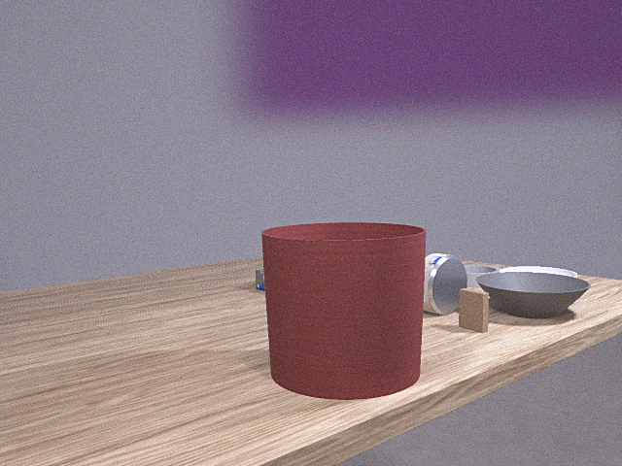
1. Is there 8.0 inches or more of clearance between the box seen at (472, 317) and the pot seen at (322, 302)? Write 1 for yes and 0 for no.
0
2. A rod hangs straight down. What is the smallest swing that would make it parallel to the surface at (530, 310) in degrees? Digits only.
45
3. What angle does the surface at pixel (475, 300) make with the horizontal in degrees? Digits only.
90
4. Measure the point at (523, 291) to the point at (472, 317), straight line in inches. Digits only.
3.1
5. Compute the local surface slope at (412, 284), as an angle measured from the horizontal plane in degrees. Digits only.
88
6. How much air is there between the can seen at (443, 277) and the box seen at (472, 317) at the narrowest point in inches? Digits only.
1.8
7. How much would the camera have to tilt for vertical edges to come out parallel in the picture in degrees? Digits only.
6
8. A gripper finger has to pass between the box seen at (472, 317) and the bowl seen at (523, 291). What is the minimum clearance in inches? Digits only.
1.9
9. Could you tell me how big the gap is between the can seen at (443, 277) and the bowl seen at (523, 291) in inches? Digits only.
0.5
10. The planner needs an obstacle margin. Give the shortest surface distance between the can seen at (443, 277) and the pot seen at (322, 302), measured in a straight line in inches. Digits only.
6.0
